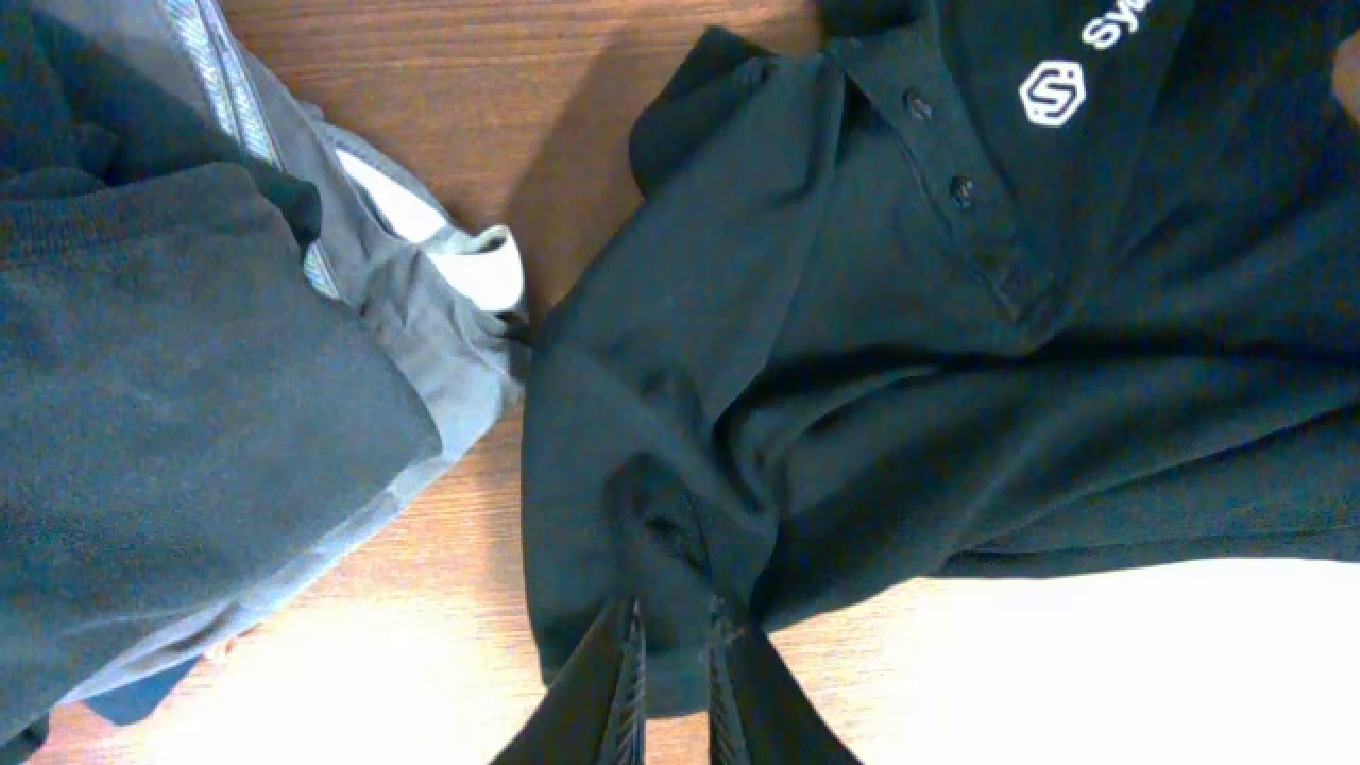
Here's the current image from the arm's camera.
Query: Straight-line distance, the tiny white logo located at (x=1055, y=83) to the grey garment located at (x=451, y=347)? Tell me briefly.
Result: About 24.8 centimeters, straight-line.
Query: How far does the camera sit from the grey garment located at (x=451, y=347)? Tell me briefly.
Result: Close to 25.8 centimeters.
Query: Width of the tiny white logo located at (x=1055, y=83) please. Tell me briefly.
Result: About 2.3 centimeters, judging by the image.
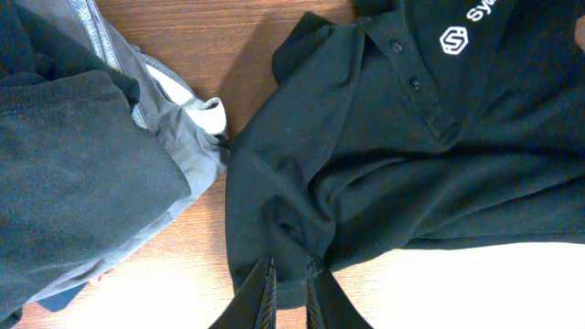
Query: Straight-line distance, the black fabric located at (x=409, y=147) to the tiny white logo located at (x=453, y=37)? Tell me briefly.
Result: About 10.3 centimeters, straight-line.
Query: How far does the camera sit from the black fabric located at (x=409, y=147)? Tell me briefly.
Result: Close to 27.9 centimeters.
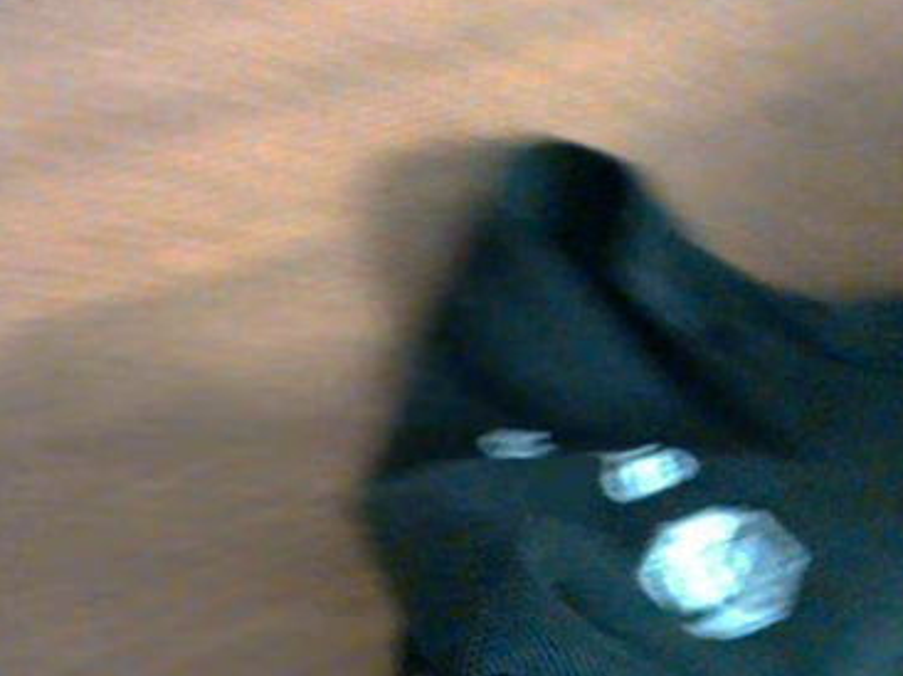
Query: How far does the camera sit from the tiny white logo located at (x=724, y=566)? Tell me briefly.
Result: Close to 16.5 centimeters.
